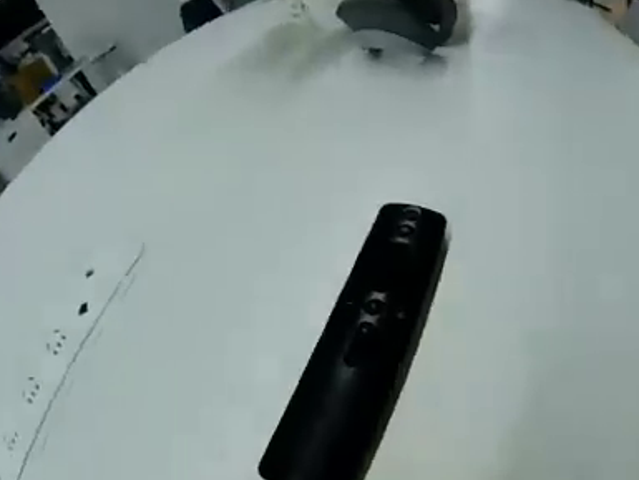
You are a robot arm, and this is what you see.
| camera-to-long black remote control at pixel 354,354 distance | 5.6in |
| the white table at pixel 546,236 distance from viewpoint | 7.2in |
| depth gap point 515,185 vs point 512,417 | 3.5in |
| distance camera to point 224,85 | 16.4in |
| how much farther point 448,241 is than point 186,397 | 1.3in |
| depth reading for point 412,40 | 12.9in |
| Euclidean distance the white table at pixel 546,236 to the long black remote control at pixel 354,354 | 5.6in |
